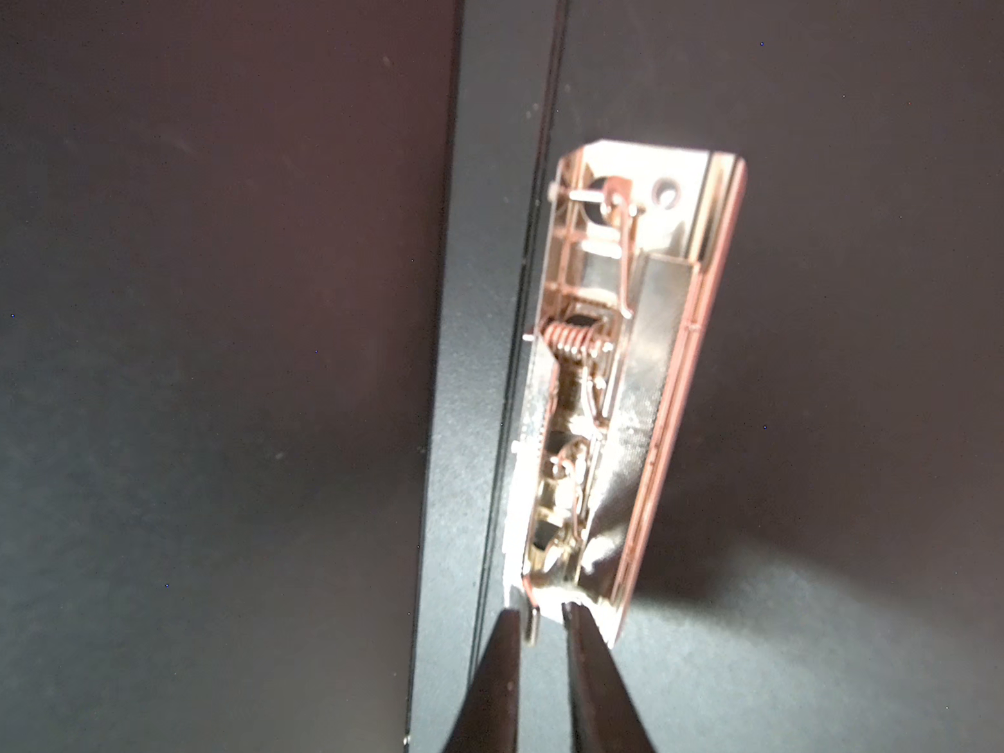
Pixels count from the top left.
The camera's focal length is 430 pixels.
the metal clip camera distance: 7.3 cm
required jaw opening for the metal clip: 3.0 cm
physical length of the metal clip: 10.1 cm
